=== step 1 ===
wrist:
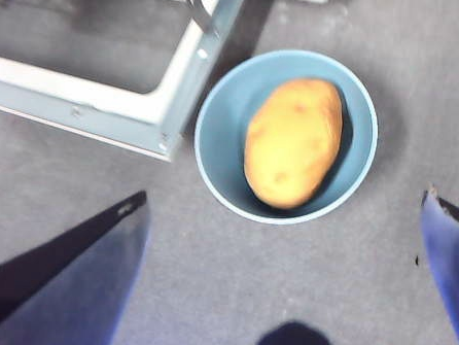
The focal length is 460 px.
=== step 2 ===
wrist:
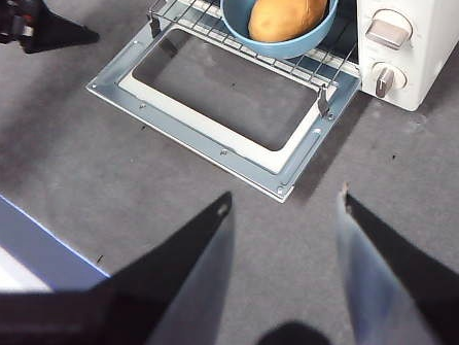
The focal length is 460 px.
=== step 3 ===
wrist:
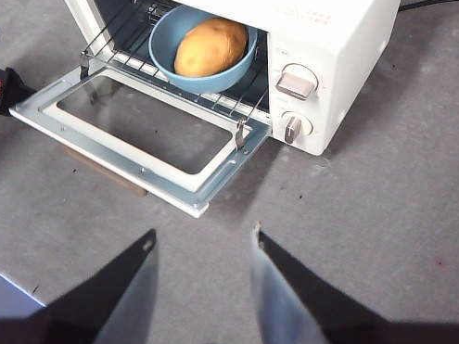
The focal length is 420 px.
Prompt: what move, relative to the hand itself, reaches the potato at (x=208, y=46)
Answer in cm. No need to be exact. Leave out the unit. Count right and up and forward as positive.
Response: [1, 2, 35]

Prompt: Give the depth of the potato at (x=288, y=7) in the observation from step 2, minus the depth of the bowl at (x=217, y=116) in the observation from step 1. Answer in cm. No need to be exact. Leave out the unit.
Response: 12

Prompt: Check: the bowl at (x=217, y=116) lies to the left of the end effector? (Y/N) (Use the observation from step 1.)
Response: Y

